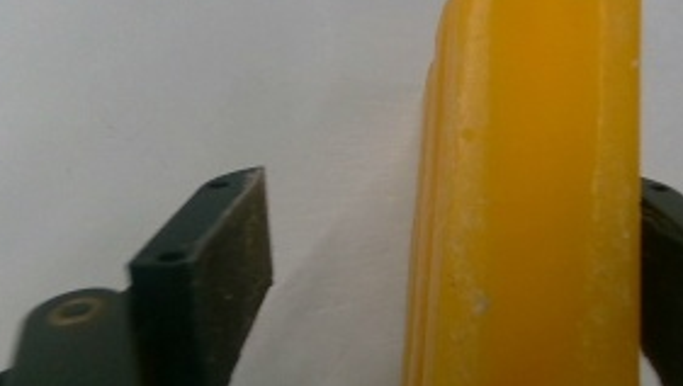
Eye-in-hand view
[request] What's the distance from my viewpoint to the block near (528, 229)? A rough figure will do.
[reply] ~70 millimetres
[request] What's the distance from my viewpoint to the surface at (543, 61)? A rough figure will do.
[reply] ~75 millimetres
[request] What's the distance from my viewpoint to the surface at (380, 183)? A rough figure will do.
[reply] ~145 millimetres
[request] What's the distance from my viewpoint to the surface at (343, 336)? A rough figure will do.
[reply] ~136 millimetres
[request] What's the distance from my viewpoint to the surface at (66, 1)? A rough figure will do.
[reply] ~163 millimetres
